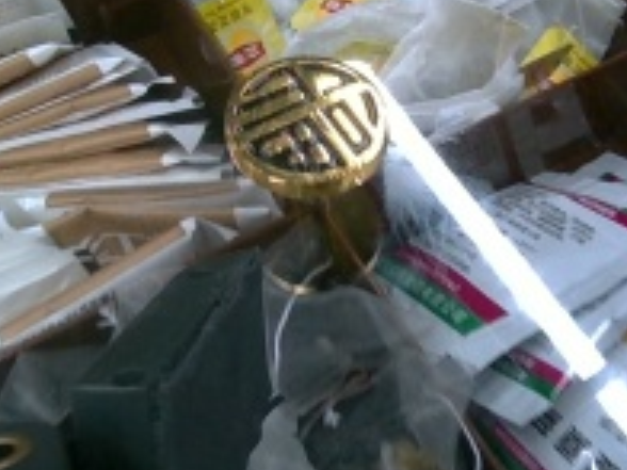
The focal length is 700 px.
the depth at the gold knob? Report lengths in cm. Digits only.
14.1

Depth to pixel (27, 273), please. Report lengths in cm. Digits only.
16.2

